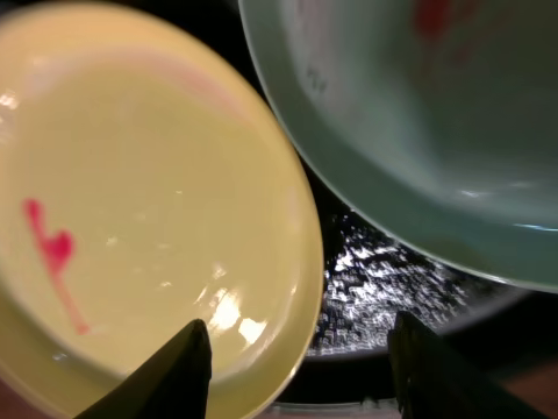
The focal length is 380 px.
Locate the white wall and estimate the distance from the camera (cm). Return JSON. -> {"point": null, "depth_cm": null}
